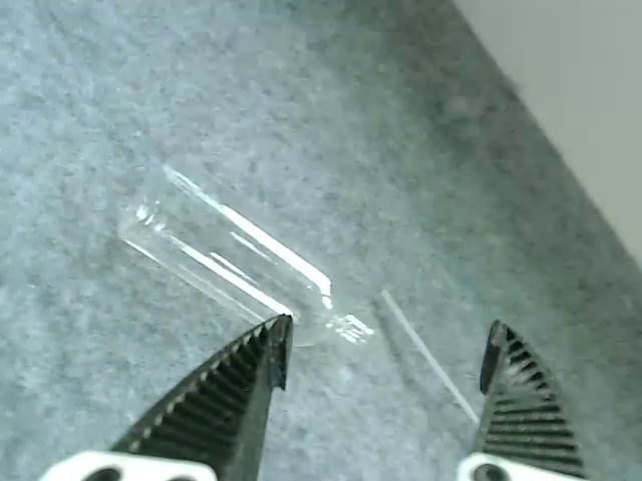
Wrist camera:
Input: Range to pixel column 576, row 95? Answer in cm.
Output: I'd estimate 33.6 cm.
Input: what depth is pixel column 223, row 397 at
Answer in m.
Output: It's 0.091 m away.
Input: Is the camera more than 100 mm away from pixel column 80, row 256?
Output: Yes.
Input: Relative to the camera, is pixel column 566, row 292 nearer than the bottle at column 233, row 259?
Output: No.
